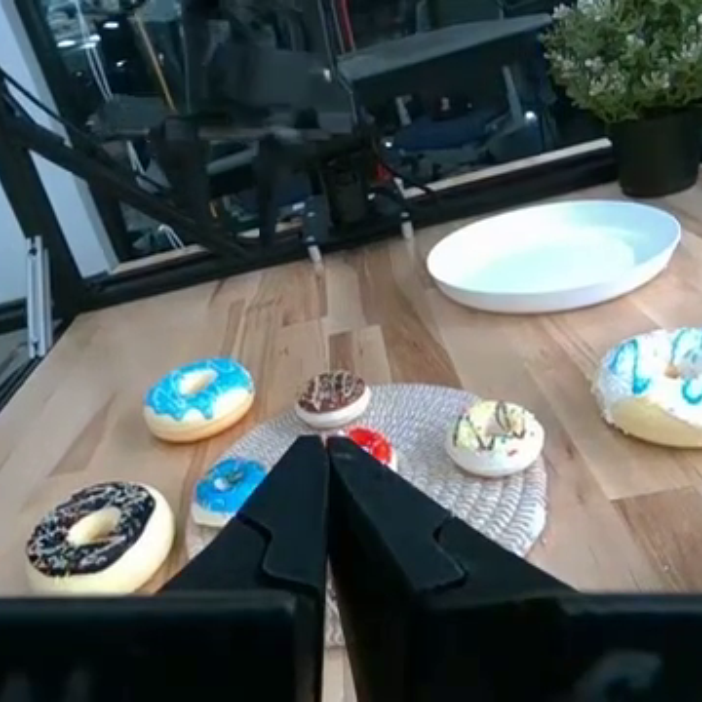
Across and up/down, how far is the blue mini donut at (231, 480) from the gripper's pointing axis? left 33 mm, down 132 mm
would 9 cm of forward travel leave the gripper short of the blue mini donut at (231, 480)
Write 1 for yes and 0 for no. 1
